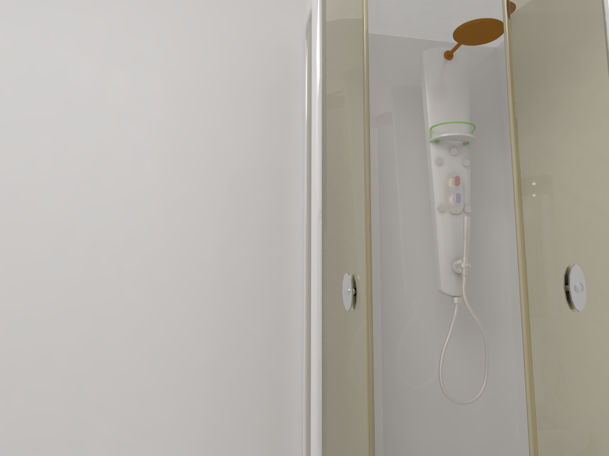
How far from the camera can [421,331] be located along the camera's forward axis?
6.75 ft

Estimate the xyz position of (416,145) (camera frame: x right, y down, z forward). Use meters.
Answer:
(0.46, -0.34, 2.18)

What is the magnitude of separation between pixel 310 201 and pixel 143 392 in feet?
2.92

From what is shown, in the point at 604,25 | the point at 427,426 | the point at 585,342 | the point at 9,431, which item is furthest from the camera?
the point at 427,426

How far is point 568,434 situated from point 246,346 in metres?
1.11

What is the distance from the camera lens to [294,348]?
1.97 m

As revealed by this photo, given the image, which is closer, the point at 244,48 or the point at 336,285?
the point at 336,285

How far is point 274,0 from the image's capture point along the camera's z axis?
2.18m

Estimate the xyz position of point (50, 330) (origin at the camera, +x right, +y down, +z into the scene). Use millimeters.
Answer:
(-876, 354, 1818)

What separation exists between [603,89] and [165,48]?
153 cm

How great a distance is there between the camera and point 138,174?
6.43 ft

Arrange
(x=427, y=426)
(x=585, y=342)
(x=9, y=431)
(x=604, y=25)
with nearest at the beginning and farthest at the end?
(x=585, y=342) < (x=604, y=25) < (x=9, y=431) < (x=427, y=426)

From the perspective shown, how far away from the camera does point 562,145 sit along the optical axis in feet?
4.24

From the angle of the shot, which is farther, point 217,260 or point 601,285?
point 217,260

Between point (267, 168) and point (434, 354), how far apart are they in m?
0.97

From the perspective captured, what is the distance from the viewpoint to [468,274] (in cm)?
193

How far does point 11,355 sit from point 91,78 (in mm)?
1035

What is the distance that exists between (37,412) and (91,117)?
1056 millimetres

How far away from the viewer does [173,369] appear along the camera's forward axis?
1.88 metres

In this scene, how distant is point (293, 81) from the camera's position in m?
2.14

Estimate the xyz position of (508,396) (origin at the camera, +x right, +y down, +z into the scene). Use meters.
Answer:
(0.81, 0.67, 2.09)

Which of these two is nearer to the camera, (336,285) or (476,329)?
(336,285)

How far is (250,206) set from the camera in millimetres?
2025
